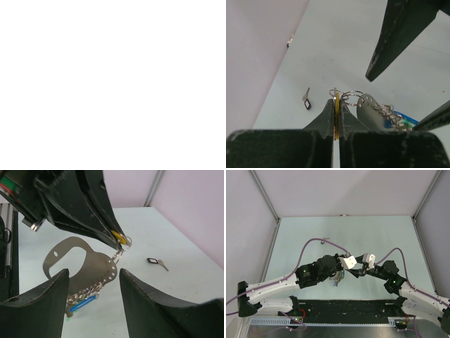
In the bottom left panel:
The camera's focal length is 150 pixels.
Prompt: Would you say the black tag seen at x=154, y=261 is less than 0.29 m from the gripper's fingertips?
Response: No.

